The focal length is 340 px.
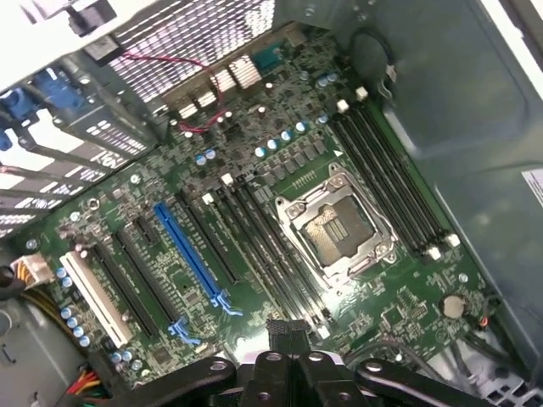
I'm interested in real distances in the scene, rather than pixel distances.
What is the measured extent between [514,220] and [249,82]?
218mm

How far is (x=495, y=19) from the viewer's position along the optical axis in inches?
5.95

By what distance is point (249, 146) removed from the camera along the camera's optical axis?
29.3 cm

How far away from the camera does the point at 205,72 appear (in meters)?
0.258

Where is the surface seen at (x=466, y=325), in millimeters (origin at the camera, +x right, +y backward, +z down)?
(179, -303, 108)

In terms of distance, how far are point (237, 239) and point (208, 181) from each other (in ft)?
0.185

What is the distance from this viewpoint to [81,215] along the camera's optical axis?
11.12 inches

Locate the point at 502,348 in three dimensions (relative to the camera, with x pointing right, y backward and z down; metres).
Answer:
(0.227, -0.323, 0.138)

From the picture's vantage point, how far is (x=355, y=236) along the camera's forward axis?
0.294 meters

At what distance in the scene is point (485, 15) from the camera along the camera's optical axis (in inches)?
6.13

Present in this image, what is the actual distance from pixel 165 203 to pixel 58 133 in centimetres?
11.6

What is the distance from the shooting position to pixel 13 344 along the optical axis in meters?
0.230

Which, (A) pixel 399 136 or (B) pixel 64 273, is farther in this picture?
(A) pixel 399 136

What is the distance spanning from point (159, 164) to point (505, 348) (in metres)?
0.371

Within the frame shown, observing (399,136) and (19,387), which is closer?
(19,387)

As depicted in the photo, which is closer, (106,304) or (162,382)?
(162,382)

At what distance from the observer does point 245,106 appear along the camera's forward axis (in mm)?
293

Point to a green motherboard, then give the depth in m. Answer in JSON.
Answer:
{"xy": [281, 220], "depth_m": 0.288}
